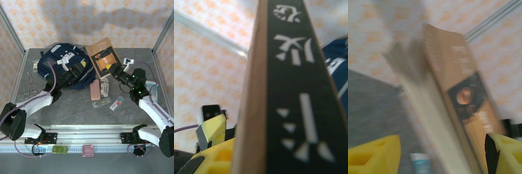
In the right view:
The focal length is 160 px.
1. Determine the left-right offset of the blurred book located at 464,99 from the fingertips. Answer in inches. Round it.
1 inch to the right
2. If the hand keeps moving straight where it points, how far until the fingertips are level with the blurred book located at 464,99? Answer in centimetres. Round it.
approximately 9 centimetres
